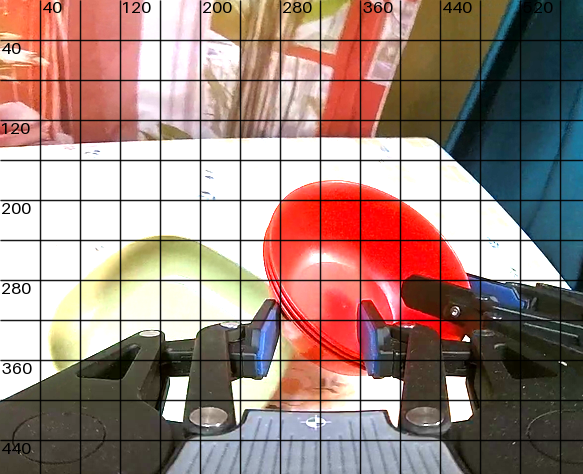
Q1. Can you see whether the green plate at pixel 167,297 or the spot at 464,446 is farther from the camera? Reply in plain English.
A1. The farther one is the green plate at pixel 167,297.

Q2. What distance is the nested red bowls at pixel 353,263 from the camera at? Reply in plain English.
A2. I'd say 0.224 m.

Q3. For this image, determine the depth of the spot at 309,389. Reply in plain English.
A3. I'd estimate 0.258 m.

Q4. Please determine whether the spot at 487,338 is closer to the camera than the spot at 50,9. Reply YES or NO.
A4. YES.

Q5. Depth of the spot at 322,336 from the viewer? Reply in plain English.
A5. About 0.148 m.

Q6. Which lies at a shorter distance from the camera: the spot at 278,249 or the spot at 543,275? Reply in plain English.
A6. Closer: the spot at 278,249

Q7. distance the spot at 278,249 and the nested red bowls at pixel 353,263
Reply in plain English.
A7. Estimated: 0.059 m.

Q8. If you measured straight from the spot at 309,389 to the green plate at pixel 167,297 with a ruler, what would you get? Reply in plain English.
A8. approx 0.130 m

